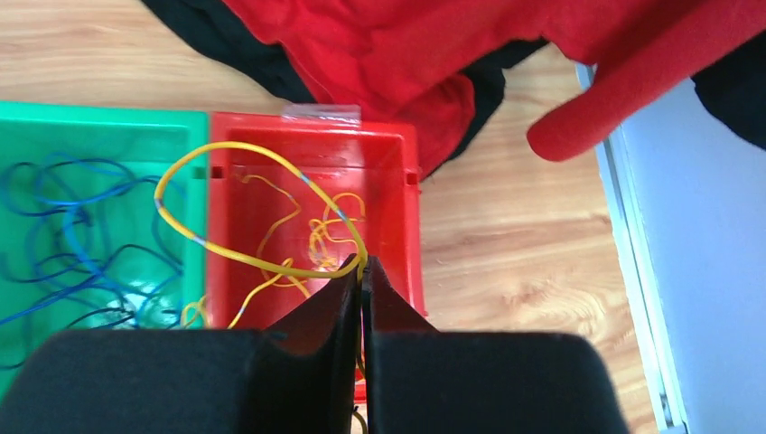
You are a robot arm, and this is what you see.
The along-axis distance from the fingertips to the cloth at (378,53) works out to 18 cm.
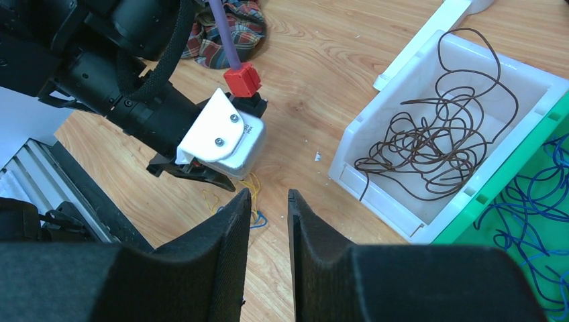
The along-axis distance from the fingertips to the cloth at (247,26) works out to 39 cm.
